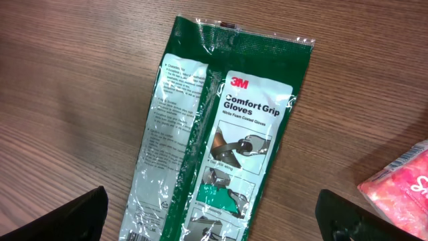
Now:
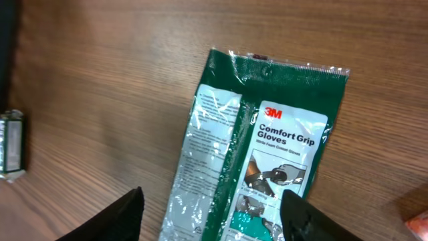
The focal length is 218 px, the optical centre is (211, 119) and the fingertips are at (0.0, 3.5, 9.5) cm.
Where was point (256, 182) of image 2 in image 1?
[222, 153]
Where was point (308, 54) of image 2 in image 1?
[275, 23]
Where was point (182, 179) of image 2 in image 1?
[147, 153]
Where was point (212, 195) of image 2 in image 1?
[178, 169]
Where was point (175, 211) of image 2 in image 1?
[141, 187]
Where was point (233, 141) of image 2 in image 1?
[199, 113]
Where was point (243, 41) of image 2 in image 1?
[210, 7]
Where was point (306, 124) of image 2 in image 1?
[272, 95]
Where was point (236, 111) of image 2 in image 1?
[202, 81]
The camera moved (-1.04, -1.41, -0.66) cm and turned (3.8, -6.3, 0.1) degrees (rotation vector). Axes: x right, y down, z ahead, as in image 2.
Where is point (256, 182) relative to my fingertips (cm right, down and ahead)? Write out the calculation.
Same point in image 1: (222, 153)
Lens distortion: small, but the shift is too small to rely on once the turn is undone
Estimated depth ≈ 21.4 cm
Right of the camera = (x - centre x) × depth / focal length = (256 - 211) × 21.4 / 218 = 4.4 cm
Down from the camera = (y - centre y) × depth / focal length = (182 - 119) × 21.4 / 218 = 6.2 cm
From the fingertips = (right, down, depth) - fingertips = (4.4, 6.2, 21.4) - (0.0, 3.5, 9.5) = (4.4, 2.7, 11.9) cm
Between the fingers? no
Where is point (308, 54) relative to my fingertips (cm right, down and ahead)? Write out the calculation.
Same point in image 1: (275, 23)
Lens distortion: small
With the camera's turn undone = (275, 23) rotated by (-3.8, 6.3, -0.1) degrees = (300, 36)
Parallax in y = 36 - 54 = -18 px
Pixels from centre = 36 - 119 = -83 px
Depth = (focal length × move down - pixels from centre × move ahead) / parallax = (218 × (-1.41) - (-83) × (-0.66)) / (-18) = (-307.38 - 54.78) / (-18) = -362.16 / (-18) = 20.1 cm
Right of the camera = (x - centre x) × depth / focal length = (308 - 211) × 20.1 / 218 = 8.9 cm
Down from the camera = (y - centre y) × depth / focal length = (54 - 119) × 20.1 / 218 = -6.0 cm
From the fingertips = (right, down, depth) - fingertips = (8.9, -6.0, 20.1) - (0.0, 3.5, 9.5) = (8.9, -9.5, 10.6) cm
Between the fingers? no
